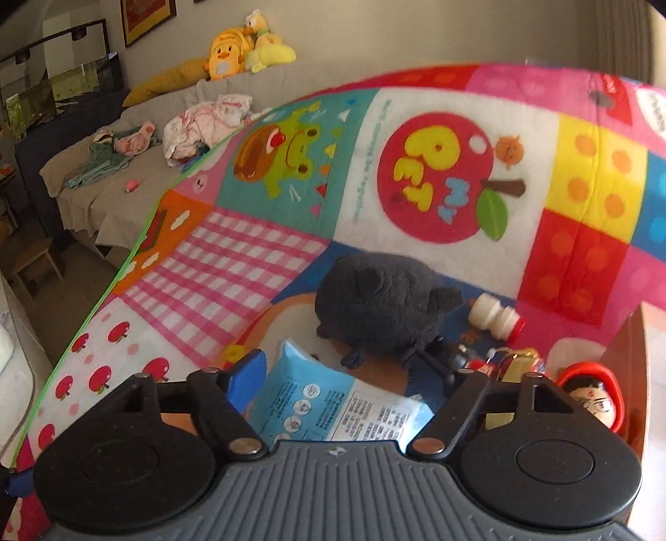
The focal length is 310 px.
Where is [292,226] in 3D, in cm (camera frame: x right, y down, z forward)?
(-5.2, -6.4, 35.8)

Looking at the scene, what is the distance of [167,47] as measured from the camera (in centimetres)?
124.2

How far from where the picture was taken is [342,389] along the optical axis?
0.15 metres

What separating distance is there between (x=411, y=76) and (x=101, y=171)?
1.42 metres

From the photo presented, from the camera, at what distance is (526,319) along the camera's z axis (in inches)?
9.09

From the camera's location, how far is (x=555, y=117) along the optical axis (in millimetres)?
204

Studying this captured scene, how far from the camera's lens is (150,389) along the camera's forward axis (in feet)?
0.23

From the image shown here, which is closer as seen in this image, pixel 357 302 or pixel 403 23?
pixel 357 302

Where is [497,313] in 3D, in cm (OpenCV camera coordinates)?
(12.0, 2.4, 21.1)

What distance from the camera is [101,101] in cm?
139.2

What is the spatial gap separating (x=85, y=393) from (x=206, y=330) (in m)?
0.14

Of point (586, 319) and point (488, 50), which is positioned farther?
point (488, 50)

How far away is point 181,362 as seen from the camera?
0.23 meters

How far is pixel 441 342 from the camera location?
0.19 meters

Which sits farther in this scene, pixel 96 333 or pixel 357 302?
pixel 96 333

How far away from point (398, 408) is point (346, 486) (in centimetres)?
10.3

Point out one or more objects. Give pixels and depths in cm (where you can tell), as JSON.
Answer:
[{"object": "blue-and-white wipes pack", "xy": [333, 404], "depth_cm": 14.6}, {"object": "dark plush toy", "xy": [375, 308], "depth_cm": 18.3}, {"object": "small white bottle", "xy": [495, 318], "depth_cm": 21.0}, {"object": "red doll", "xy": [595, 399]}]

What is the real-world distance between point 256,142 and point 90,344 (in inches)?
12.90
